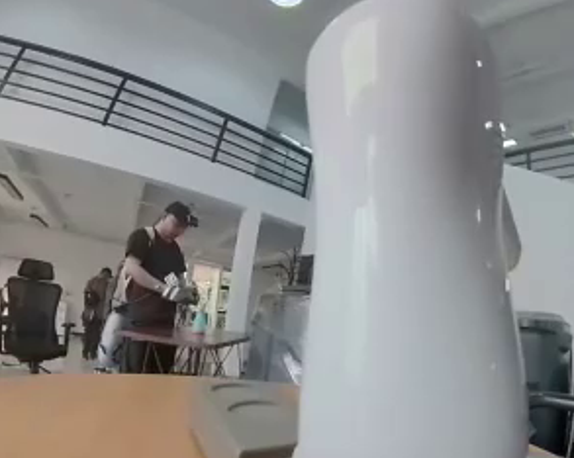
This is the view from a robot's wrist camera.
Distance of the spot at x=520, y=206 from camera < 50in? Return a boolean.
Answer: false
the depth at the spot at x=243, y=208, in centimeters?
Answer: 593.1cm
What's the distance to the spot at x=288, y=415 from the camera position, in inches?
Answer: 16.5in
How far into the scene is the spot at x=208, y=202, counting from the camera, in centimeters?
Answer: 601.1cm
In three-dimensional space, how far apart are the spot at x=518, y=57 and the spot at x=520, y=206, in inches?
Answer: 213.3in
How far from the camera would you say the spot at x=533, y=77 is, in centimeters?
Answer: 543.5cm
